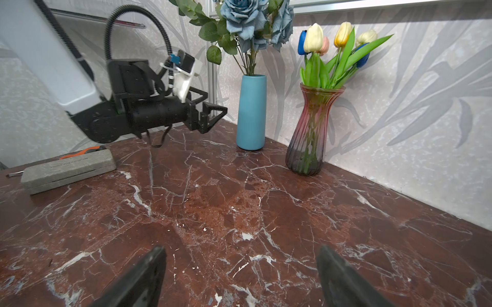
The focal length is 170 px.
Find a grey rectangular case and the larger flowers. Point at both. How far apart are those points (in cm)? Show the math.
Grey rectangular case: pixel (69, 170), depth ≈ 39.8 cm
Larger flowers: pixel (247, 16), depth ≈ 36.2 cm
Gap in the image plane ≈ 51.1 cm
Depth gap = 39.8 − 36.2 = 3.6 cm
Straight-line distance = √(gap in the image plane² + depth gap²) = √(51.1² + 3.6²) = 51.2 cm
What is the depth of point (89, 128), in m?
0.292
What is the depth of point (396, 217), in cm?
36.8
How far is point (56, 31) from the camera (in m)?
0.240
